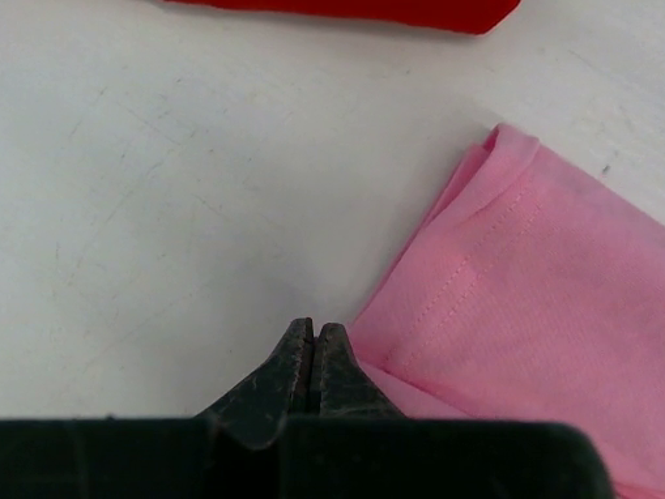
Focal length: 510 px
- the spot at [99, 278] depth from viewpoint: 178 mm
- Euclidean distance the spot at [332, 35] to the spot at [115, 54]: 76 mm
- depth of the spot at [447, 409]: 153 mm
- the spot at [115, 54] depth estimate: 182 mm
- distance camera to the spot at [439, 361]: 156 mm
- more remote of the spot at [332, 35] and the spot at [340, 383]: the spot at [332, 35]
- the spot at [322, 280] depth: 169 mm
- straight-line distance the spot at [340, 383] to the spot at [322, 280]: 75 mm
